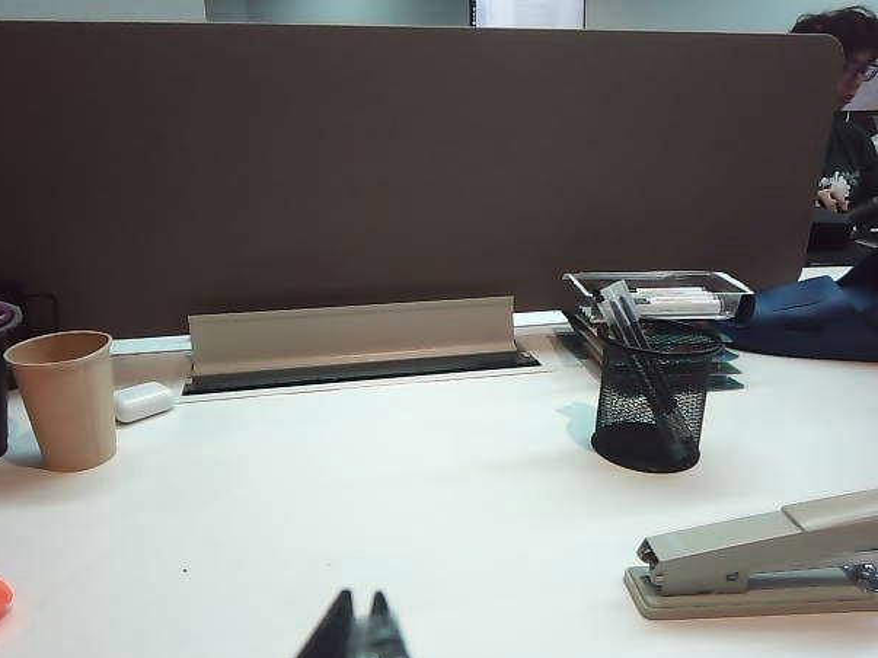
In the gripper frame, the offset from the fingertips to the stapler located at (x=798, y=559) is 208mm right, 191mm down and 195mm forward.
